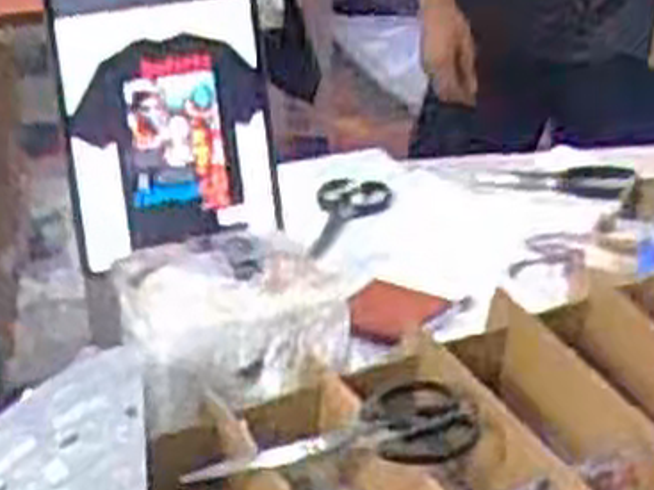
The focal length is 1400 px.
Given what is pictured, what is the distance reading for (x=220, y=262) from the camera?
1.07 metres

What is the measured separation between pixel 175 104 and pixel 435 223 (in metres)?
0.39

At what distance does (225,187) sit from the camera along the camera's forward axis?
1.13m

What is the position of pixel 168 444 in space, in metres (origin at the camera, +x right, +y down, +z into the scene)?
(-0.105, 0.132, 0.914)

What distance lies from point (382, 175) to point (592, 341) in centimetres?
49.7

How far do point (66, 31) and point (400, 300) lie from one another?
1.324 feet

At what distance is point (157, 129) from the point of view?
110.1 cm

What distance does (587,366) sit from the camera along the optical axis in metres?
1.03

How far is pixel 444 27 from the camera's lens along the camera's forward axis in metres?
2.02

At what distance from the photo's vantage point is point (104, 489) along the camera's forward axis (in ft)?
2.62

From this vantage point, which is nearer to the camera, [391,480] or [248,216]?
[391,480]

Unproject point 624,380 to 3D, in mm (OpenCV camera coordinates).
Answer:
(217, 100, 1048)

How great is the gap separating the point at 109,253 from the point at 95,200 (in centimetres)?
5.0

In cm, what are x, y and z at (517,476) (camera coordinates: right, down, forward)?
(12.1, 14.8, 90.2)

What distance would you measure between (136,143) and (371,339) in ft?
0.89

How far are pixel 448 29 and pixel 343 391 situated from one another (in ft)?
3.73

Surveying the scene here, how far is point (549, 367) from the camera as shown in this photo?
1.02m

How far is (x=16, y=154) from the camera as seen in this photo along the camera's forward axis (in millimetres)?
1310

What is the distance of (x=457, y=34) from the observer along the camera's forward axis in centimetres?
202.4
